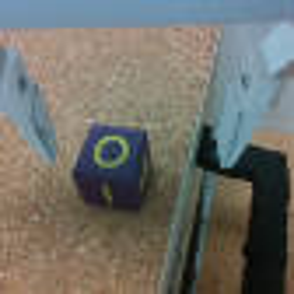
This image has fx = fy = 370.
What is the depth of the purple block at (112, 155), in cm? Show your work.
Real span ≈ 4.4 cm
Edge pixels: (112, 127), (112, 204)
Span in the image = 204 − 127 = 77 px
Depth = focal length × real span ÷ span in the image = 370 × 4.4 ÷ 77 = 21.1 cm
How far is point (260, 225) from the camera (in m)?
0.27
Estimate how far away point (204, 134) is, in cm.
30.7
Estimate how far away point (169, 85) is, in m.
0.28
